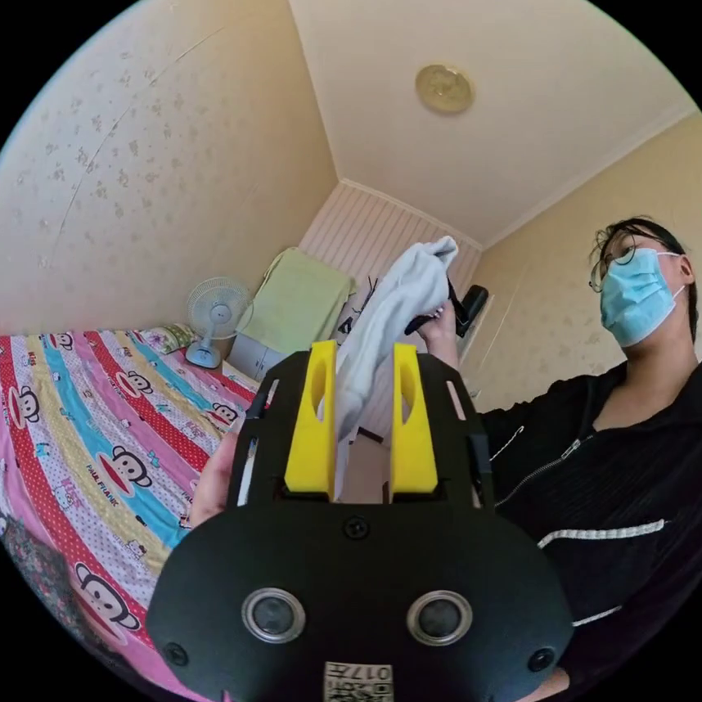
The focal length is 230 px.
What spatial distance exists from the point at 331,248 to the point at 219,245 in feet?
5.25

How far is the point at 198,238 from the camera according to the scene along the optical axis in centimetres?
147.9

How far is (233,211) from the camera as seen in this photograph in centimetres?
163.7

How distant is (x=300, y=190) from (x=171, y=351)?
2.15m

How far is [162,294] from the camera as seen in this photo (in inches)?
55.83

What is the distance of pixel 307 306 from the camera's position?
2660 mm

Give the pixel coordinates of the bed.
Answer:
[69,430]

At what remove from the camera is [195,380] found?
53.44 inches

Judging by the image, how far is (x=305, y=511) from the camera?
50 millimetres

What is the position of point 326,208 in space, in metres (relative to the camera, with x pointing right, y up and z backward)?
(-0.370, 2.025, -2.930)

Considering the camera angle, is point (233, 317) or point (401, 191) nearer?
point (233, 317)

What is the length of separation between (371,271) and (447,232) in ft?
4.11

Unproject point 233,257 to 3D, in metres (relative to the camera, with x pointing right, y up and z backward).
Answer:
(-1.150, 0.898, -1.988)

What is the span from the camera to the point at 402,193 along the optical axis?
259.7 centimetres

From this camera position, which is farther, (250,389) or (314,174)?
(314,174)

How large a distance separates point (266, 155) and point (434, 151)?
154.9cm

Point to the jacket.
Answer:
(384,317)

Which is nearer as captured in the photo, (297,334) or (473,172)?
(473,172)

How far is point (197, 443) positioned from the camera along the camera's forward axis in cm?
92.9
